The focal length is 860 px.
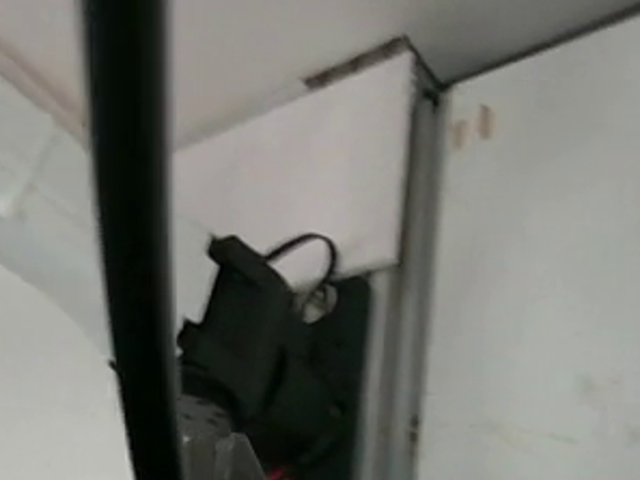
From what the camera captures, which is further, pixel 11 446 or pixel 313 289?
pixel 11 446

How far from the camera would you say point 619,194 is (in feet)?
1.551

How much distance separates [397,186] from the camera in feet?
1.882

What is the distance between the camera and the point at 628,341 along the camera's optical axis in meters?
0.419

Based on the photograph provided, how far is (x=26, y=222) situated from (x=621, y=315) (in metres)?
0.284

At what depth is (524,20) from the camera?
0.647 meters

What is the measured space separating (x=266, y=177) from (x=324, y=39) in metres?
0.114

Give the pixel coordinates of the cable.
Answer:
[119, 143]

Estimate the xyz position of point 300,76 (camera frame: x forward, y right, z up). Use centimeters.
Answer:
(70.7, -1.7, 13.0)

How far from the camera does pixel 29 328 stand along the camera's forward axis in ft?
2.520

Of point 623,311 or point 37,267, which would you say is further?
point 623,311

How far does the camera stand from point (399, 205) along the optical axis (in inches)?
22.14

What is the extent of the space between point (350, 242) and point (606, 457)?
232 millimetres

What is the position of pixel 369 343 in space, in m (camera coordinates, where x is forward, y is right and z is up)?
(0.510, 0.029, -0.062)

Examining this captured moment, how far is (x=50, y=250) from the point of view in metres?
0.341

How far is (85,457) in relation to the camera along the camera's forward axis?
60.9 centimetres

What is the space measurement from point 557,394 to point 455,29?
13.00 inches

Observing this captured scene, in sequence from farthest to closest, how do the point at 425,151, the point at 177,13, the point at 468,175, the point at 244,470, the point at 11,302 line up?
the point at 11,302 > the point at 177,13 > the point at 425,151 > the point at 468,175 > the point at 244,470
